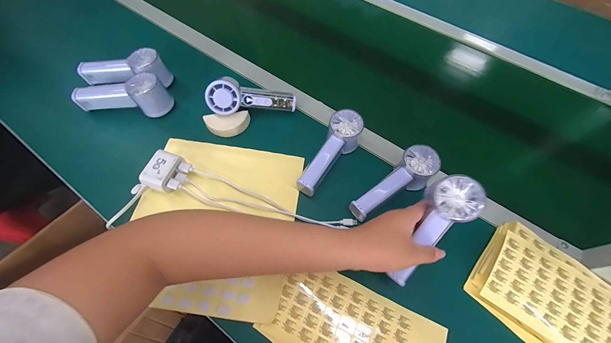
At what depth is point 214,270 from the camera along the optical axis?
0.254m

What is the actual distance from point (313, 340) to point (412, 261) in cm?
15.7

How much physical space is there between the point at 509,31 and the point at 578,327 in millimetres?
980

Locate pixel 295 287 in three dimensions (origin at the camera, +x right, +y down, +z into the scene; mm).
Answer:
(-13, 155, 342)

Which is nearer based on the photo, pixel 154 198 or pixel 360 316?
pixel 360 316

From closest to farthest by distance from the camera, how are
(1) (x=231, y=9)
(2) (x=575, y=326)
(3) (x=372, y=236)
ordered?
1. (3) (x=372, y=236)
2. (2) (x=575, y=326)
3. (1) (x=231, y=9)

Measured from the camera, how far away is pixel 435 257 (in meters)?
0.302

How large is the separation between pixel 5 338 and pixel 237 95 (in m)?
0.371

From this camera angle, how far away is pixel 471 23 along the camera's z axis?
36.77 inches

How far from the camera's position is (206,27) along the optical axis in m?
1.485

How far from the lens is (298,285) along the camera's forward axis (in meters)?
0.343

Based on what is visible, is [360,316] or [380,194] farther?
[380,194]

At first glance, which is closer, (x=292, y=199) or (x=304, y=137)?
(x=292, y=199)

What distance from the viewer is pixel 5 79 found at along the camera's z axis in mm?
646

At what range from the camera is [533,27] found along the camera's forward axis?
33.98 inches

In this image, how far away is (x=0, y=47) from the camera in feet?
2.156

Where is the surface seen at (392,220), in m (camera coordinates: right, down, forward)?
(0.099, 0.055, 0.293)

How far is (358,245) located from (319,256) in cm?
4.3

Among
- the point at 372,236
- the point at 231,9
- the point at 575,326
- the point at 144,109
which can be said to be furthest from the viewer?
the point at 231,9

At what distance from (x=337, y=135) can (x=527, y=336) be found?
373 mm

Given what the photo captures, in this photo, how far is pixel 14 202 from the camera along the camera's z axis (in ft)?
2.206

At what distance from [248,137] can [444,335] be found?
1.409ft

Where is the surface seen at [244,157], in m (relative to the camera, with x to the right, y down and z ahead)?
(-0.103, -0.023, 0.432)
